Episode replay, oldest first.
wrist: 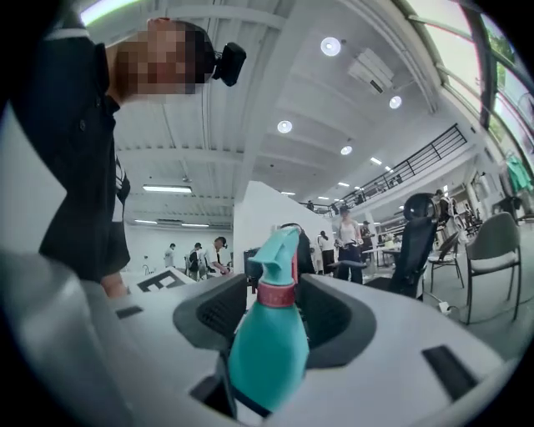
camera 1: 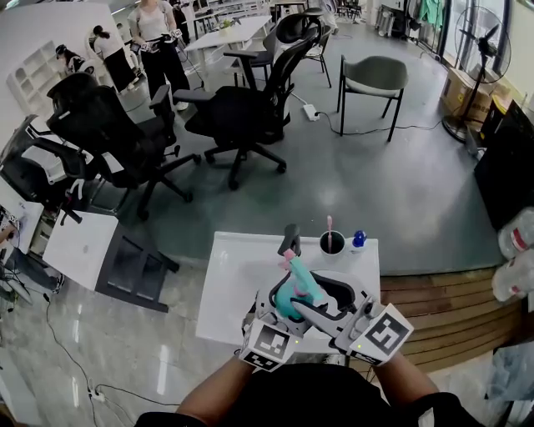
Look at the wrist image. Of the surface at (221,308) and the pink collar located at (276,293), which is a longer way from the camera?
the pink collar located at (276,293)
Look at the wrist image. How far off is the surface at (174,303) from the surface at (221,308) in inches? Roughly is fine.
~1 in
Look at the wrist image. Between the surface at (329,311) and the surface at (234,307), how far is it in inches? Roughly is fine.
~2 in
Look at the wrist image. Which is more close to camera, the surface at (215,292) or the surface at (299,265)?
the surface at (215,292)
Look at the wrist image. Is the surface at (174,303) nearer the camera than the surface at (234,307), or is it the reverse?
the surface at (174,303)
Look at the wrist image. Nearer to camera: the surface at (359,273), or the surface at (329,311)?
the surface at (329,311)
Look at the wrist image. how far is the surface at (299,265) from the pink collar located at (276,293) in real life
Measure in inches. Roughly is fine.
~46 in
